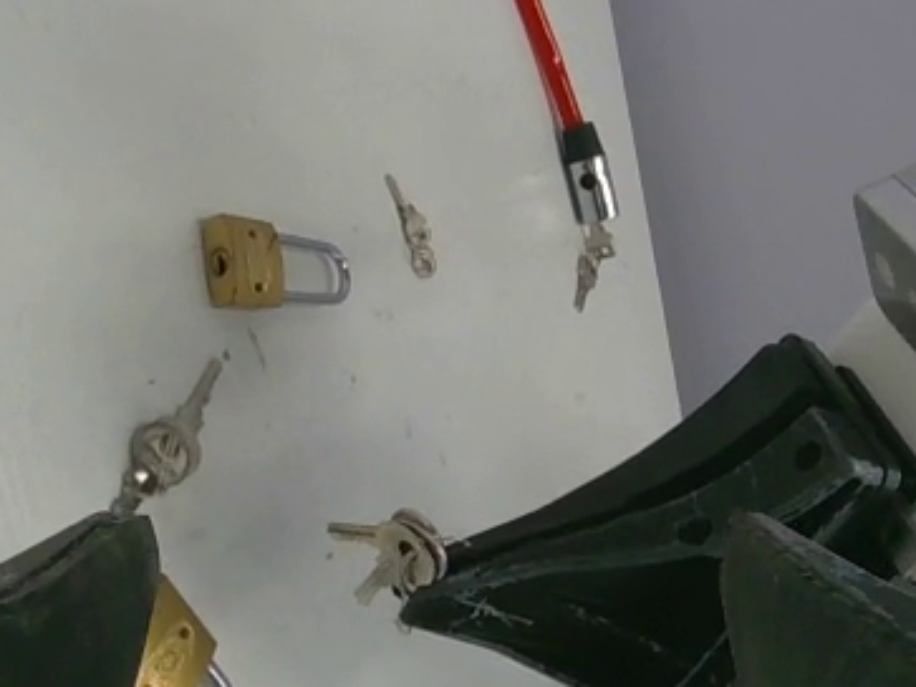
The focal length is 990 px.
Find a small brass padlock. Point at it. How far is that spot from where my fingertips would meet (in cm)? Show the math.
Where the fingertips would meet: at (433, 534), depth ≈ 14.9 cm
Small brass padlock: at (243, 258), depth ≈ 32.4 cm
Ahead = object depth - fingertip depth = 32.4 - 14.9 = 17.5 cm
Right of the fingertips ≈ -6.2 cm
Down from the fingertips ≈ -6.9 cm
Distance = sqrt(ahead^2 + right^2 + down^2) = sqrt(17.5^2 + (-6.2)^2 + (-6.9)^2) = 19.8 cm
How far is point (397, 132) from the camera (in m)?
0.443
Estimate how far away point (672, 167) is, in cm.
78.0
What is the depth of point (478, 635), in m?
0.271
